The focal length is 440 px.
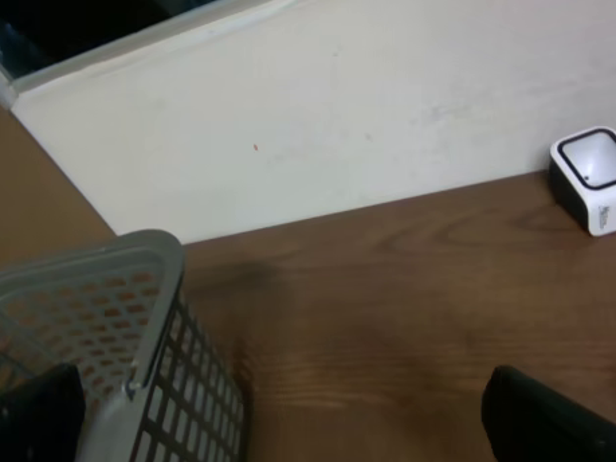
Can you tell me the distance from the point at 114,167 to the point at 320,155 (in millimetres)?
350

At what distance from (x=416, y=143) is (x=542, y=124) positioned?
0.583 feet

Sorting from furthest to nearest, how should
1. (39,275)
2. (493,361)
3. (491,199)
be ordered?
(491,199)
(493,361)
(39,275)

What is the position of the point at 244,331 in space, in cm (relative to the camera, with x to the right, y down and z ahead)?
(-9.6, 15.1, 65.2)

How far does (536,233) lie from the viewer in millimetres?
625

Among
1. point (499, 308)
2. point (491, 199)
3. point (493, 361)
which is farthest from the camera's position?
point (491, 199)

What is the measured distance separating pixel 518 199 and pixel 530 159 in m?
0.070

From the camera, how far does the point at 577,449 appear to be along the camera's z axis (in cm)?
6.9

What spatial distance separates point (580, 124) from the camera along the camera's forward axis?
0.652 metres

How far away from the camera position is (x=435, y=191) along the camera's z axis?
74.1 centimetres

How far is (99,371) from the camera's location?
0.562 metres

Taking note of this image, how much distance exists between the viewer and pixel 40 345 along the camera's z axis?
0.512 metres

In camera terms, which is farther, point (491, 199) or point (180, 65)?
point (491, 199)

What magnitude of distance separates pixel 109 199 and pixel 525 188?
0.700 m

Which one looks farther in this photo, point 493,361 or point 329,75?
point 329,75

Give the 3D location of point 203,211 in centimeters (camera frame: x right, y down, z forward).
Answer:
(-19.2, -3.5, 78.7)

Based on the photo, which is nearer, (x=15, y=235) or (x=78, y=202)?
(x=15, y=235)

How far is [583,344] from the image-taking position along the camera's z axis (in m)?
0.504

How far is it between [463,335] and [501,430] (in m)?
0.494

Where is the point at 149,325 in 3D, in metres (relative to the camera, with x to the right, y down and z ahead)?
(-0.127, 0.076, 0.340)

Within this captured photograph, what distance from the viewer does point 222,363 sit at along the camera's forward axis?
47.4 centimetres

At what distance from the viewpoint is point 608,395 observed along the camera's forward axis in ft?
1.518

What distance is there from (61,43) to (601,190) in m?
0.789
